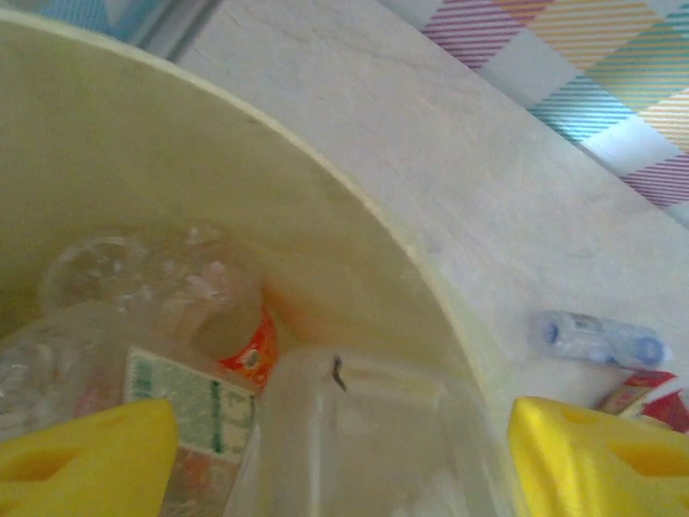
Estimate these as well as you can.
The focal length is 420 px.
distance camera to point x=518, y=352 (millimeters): 480
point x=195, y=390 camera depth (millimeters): 147
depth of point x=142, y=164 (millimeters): 139
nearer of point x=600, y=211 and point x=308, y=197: point x=308, y=197
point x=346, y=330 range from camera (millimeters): 167
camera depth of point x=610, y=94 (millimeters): 489
